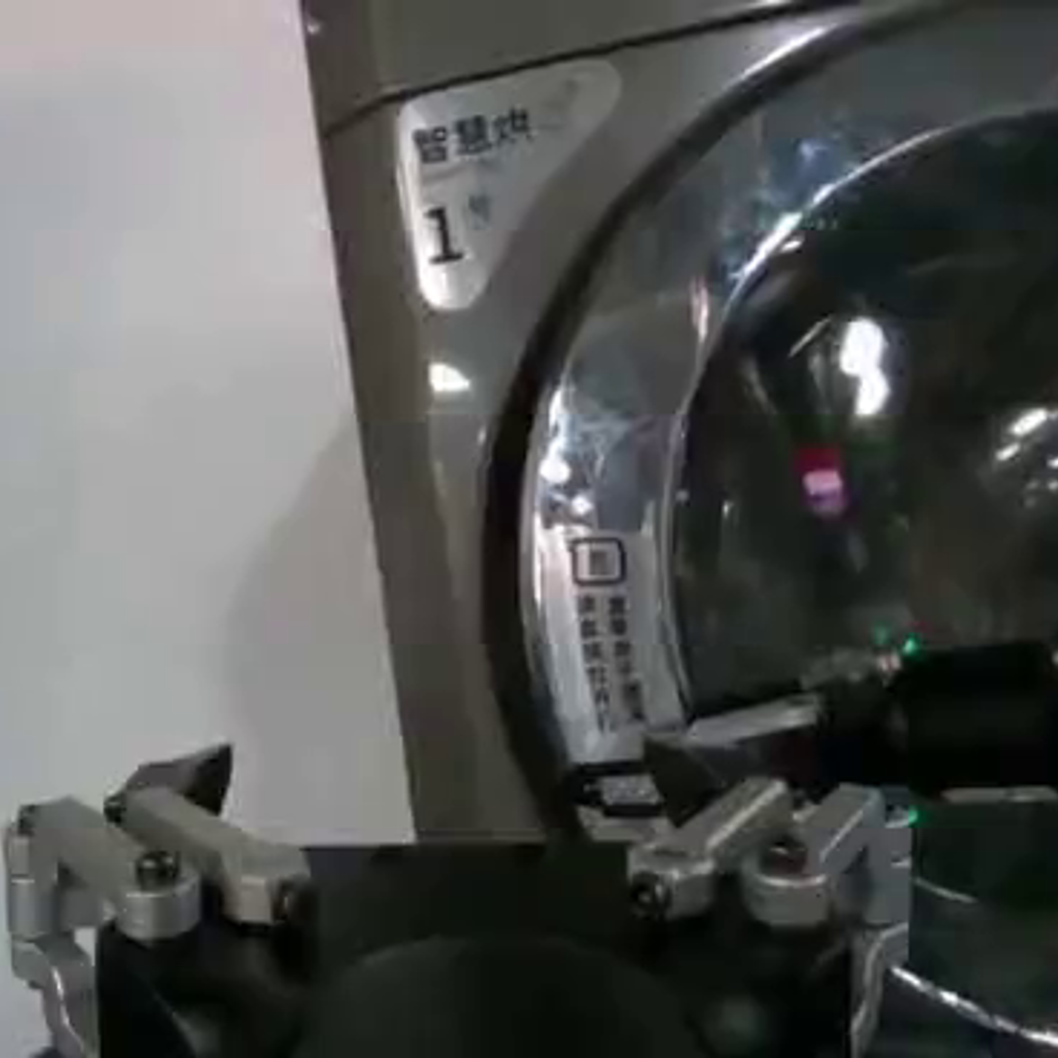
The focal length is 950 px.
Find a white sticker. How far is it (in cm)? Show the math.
Position in the image: (490, 136)
Edges: (405, 104), (537, 197)
Size in the image = √((537 - 405)² + (197 - 104)²) = 161 px
Real size ≈ 9.1 cm
Distance = focal length · real size / size in the image = 950 · 9.1 / 161 = 53.7 cm
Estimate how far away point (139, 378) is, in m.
1.329
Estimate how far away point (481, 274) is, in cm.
51.0
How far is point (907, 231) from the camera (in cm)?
48.8
